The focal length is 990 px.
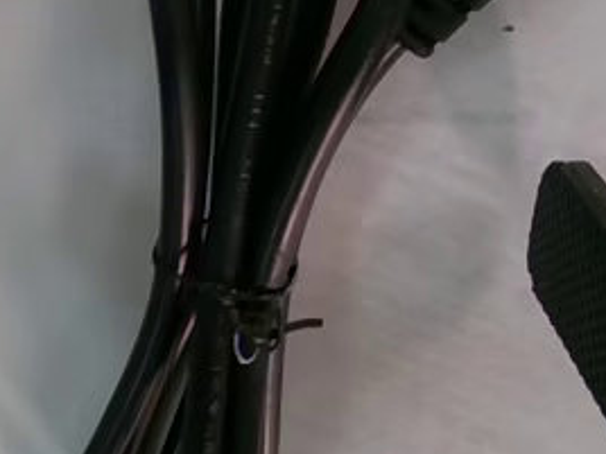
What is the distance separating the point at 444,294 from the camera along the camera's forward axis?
0.606ft

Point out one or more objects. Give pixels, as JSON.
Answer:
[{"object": "power cable", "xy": [267, 98]}, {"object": "wire tie", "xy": [236, 312]}]

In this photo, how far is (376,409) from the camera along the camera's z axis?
0.197 meters

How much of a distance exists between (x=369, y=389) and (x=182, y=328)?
4.4 cm

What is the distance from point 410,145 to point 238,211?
0.037 meters

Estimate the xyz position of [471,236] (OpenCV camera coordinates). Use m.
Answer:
(0.029, 0.001, 0.179)

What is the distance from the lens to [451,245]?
18.1 centimetres

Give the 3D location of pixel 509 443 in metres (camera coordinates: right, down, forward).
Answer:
(0.037, 0.040, 0.193)

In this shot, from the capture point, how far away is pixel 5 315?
210 mm

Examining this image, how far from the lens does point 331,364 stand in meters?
0.195

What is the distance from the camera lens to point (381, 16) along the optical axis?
0.450ft

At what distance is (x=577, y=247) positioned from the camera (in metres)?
0.148

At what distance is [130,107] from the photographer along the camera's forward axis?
18.5 cm

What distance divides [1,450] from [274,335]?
96 millimetres

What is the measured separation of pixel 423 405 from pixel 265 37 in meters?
0.084
